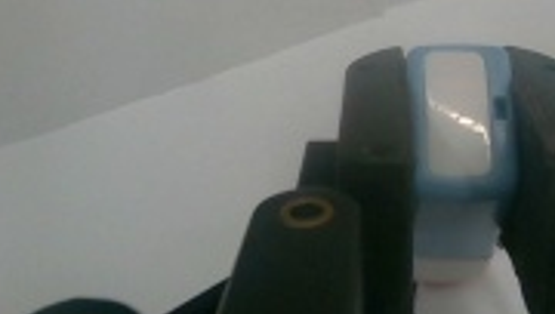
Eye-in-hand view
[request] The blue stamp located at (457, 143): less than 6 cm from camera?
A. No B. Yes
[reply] A
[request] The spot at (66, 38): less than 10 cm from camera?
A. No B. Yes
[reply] A
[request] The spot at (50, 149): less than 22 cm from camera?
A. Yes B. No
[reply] A
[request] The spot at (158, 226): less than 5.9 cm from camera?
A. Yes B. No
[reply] B
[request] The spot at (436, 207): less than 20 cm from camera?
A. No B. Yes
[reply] B
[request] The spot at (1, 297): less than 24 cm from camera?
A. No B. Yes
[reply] B
